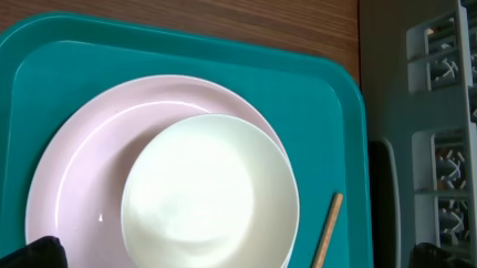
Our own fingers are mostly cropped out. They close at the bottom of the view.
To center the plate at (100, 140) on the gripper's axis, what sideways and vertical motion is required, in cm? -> Go 9.0 cm to the left and 3.8 cm down.
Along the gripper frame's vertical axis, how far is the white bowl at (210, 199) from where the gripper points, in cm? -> Shift 9.3 cm down.
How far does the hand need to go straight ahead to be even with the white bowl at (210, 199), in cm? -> 14.7 cm more.
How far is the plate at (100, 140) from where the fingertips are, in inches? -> My estimate: 6.7 in.
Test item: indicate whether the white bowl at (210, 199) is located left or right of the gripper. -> The answer is left.
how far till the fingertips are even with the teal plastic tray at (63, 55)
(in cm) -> 16.9 cm along the approach axis.
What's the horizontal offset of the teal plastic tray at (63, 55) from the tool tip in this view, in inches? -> It comes to 4.6 in to the left.
